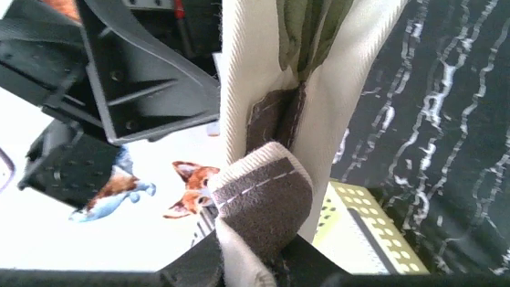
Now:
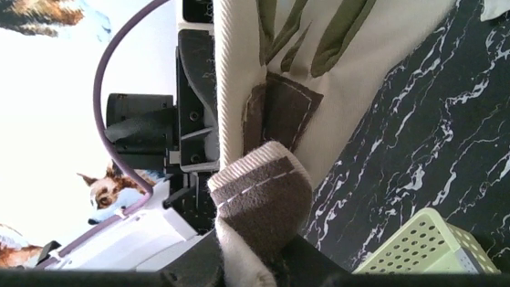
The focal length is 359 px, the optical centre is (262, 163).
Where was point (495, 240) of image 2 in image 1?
[386, 191]
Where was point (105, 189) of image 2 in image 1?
hidden
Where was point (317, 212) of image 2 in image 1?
hidden
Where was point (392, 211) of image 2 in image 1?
hidden
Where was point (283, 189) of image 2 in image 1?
moved
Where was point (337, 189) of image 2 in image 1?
hidden
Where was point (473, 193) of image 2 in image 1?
[363, 147]
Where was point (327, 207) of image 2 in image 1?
hidden
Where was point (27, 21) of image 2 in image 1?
out of view
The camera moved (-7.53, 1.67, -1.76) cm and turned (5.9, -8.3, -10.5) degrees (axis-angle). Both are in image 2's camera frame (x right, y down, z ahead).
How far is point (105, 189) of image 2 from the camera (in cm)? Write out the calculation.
Match in image 1: hidden, so can't triangulate
Estimated depth: about 71.8 cm
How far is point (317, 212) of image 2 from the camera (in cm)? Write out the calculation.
Match in image 1: hidden, so can't triangulate
Estimated depth: about 73.5 cm
